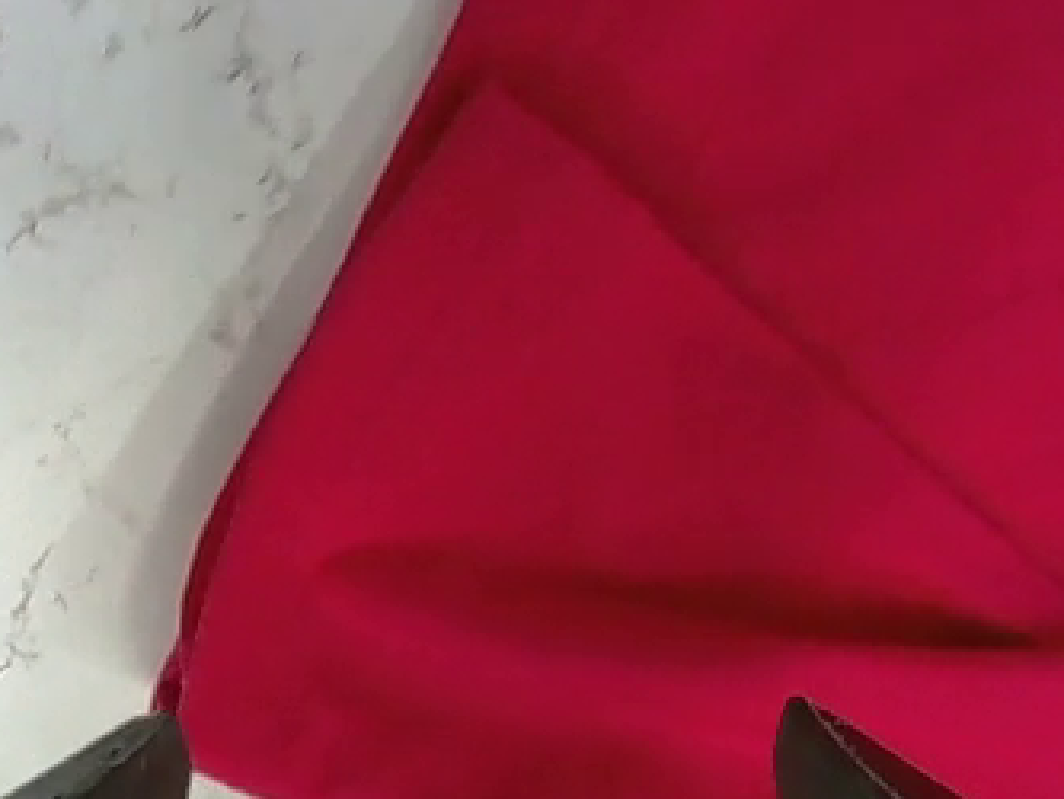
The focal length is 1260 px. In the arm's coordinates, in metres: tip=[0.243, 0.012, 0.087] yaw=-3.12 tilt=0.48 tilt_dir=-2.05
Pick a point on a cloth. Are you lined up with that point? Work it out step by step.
Cloth: pixel (912, 295)
Going straight down, the gripper lands at: (377, 522)
Gap right in the image ~ 0.095 m
Gap up in the image ~ 0.032 m
Image right, in the arm's axes = (cos(yaw), sin(yaw)) = (cos(-3.12), sin(-3.12)) = (-1.000, -0.022)
Image up, in the arm's axes = (-sin(yaw), cos(yaw)) = (0.022, -1.000)
Move = gap right * image right + gap up * image up = 0.095 * (-1.000, -0.022) + 0.032 * (0.022, -1.000) = (-0.094, -0.034) m
New position = tip + move = (0.243, 0.012) + (-0.094, -0.034) = (0.149, -0.022) m
Distance to move = sqrt((-0.094)**2 + (-0.034)**2) = 0.100 m
Lined up (within 0.02 m)? 0.100 >= 0.02, so no
